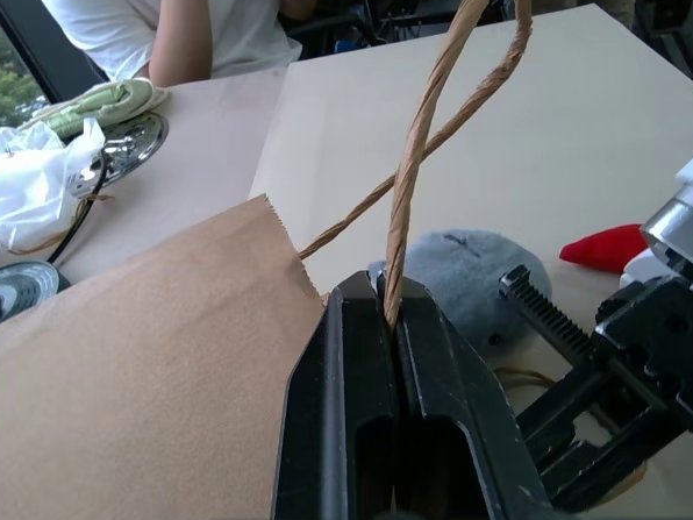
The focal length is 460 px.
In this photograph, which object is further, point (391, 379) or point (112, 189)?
point (112, 189)

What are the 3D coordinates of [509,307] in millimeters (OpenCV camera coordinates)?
(70, 21, 198)

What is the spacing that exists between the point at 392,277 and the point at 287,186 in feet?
1.078

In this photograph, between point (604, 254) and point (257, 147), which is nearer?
point (604, 254)

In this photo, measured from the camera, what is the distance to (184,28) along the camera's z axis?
0.713 meters

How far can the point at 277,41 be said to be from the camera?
0.899 meters

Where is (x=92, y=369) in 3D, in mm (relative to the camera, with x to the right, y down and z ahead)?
(-68, 29, 118)

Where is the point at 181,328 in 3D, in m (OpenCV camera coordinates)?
(-0.044, 0.018, 0.119)

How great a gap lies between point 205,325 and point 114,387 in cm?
2.7

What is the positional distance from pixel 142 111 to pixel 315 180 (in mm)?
334

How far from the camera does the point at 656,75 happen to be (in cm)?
39.8

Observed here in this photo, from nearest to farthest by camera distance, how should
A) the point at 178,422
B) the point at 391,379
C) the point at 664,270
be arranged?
the point at 391,379
the point at 178,422
the point at 664,270

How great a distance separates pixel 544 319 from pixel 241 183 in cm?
31.6

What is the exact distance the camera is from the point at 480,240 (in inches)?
8.30

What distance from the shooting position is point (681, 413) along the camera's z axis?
0.391ft

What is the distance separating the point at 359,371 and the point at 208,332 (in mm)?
66

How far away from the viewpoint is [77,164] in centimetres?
43.4

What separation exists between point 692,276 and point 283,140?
386mm

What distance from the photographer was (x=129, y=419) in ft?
0.349

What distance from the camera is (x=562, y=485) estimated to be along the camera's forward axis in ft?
0.413

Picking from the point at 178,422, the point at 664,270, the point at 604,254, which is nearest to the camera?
the point at 178,422

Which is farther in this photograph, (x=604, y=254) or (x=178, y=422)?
(x=604, y=254)

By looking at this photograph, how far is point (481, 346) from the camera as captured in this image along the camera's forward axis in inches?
7.88
